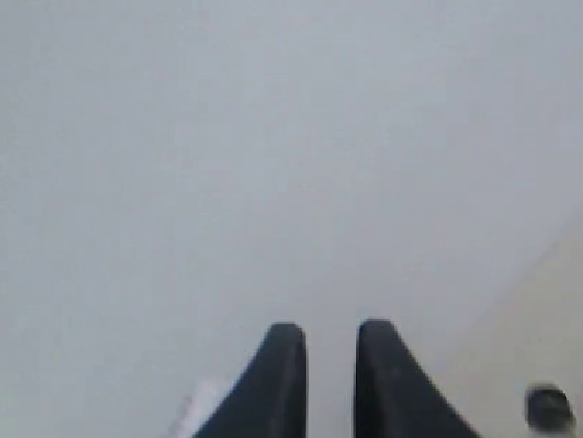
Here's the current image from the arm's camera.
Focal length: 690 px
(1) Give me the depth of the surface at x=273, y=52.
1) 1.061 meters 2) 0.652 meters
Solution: 2
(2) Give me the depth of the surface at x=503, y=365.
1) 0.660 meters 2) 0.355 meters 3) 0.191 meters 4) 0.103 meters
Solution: 1
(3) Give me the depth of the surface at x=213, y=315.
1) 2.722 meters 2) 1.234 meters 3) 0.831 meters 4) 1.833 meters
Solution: 3
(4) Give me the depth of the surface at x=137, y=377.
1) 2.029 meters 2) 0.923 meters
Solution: 2
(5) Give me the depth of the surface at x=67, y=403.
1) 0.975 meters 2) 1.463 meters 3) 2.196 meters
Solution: 1
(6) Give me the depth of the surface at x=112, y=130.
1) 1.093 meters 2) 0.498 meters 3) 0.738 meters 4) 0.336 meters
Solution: 3
